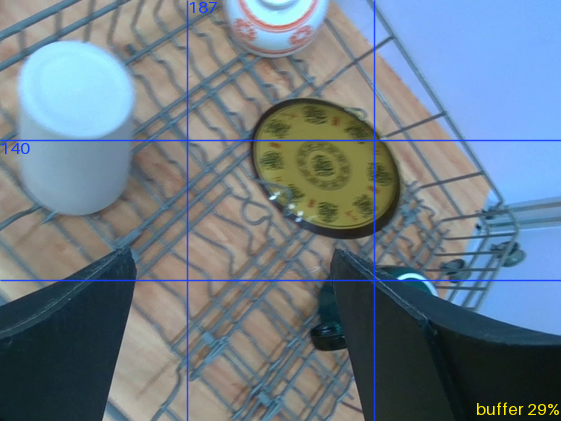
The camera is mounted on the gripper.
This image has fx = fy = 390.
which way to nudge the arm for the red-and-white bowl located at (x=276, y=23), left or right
The answer is right.
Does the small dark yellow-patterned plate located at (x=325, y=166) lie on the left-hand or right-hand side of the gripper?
That's right.
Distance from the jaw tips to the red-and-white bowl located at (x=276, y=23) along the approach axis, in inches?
Still 11.8 in.
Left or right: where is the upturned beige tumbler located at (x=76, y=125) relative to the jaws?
Left, no doubt.
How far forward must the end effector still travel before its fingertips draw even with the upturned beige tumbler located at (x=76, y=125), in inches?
Approximately 3.4 in.
